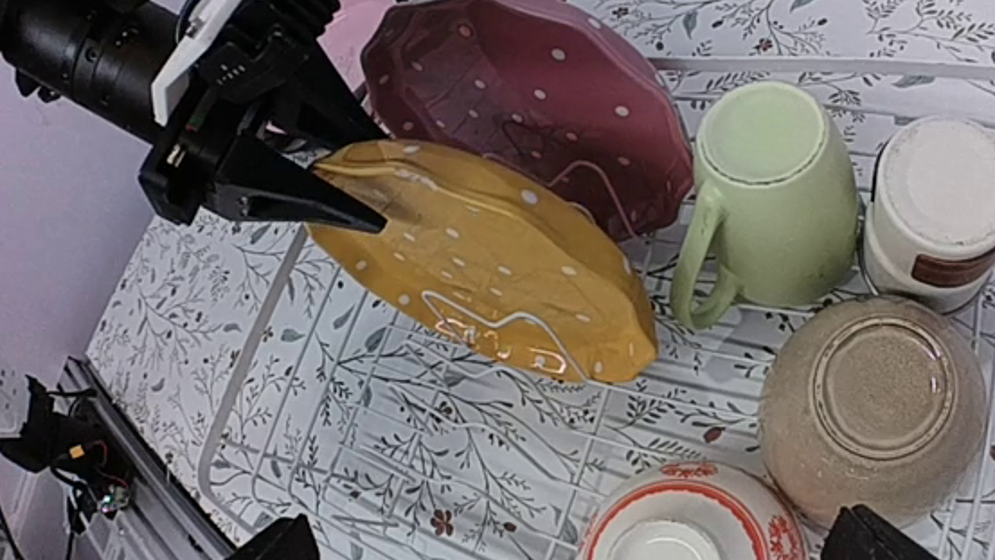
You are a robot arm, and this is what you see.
Query: If a push sent the pale green cup near x=765, y=191 sliding toward the small grey-white cup near x=940, y=200, which direction would it head from the camera's viewpoint, right or left?
Result: right
Query: Sweeping sideways from the photo's centre, which direction gets you to the pale green cup near x=765, y=191 before you hit the edge, left or right?
Result: right
